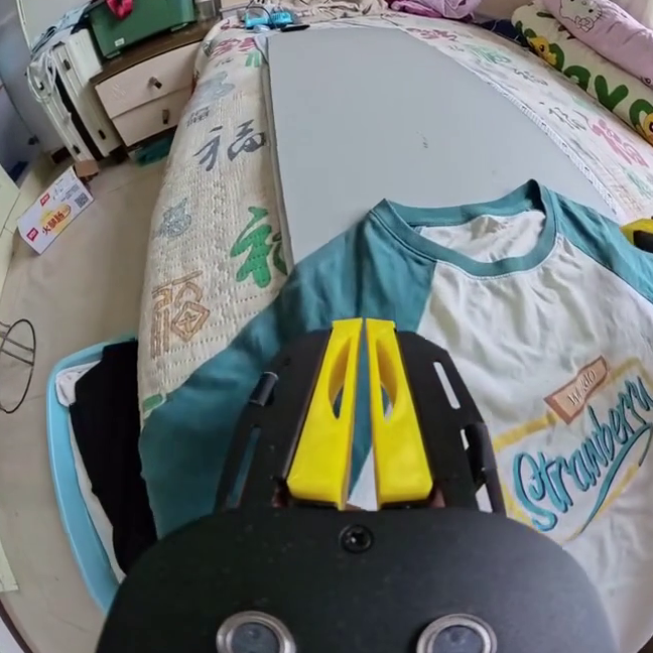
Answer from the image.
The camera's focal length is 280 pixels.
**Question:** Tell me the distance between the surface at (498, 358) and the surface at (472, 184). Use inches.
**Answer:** 7.6 in

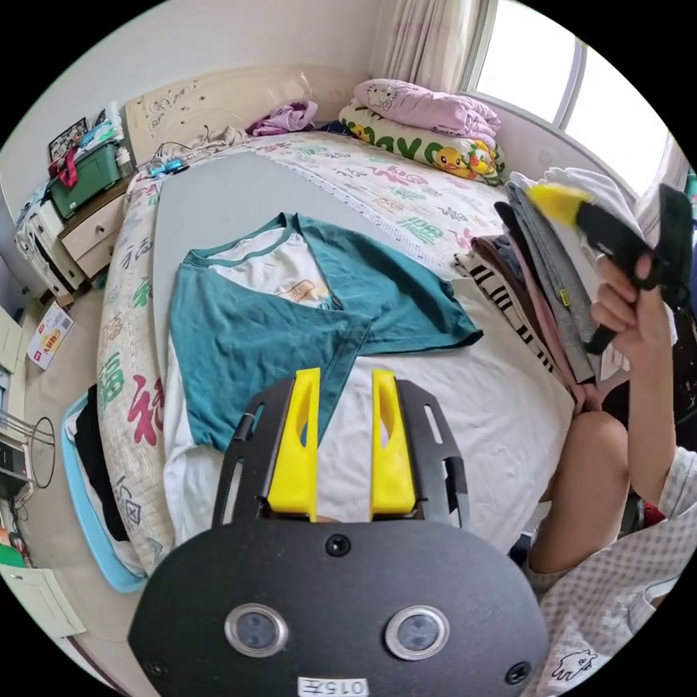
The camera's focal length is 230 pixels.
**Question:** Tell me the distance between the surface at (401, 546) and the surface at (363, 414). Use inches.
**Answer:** 7.3 in

